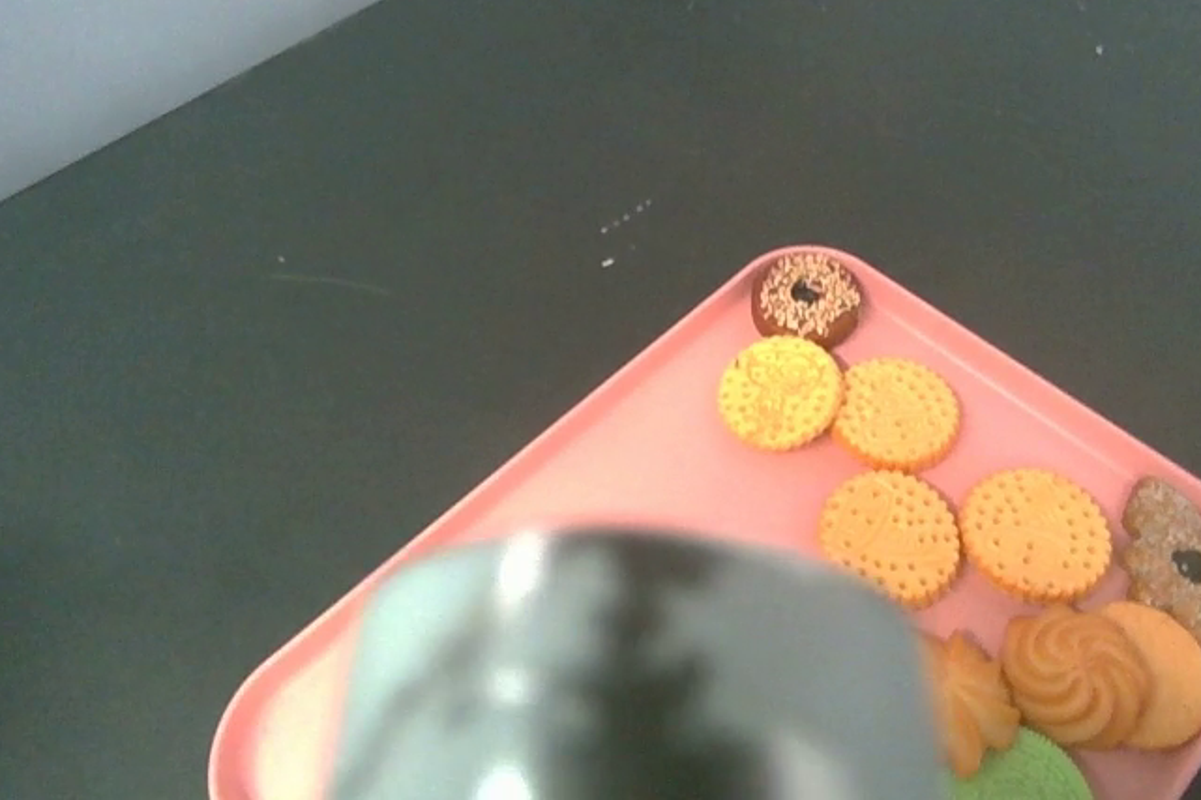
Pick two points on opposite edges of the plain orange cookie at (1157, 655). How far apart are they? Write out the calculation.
Actual size ≈ 4.1 cm
Opposite edges: (1147, 605), (1175, 746)
Size in pixels = √((1175 - 1147)² + (746 - 605)²) = 144 px
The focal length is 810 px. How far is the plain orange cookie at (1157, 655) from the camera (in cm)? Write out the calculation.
Depth = focal length · actual size / size in pixels = 810 · 4.1 / 144 = 23.1 cm
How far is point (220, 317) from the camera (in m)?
0.383
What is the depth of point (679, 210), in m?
0.389
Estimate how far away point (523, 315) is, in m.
0.363
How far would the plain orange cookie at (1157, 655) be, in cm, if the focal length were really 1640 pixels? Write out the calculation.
Depth = focal length · actual size / size in pixels = 1640 · 4.1 / 144 = 46.7 cm
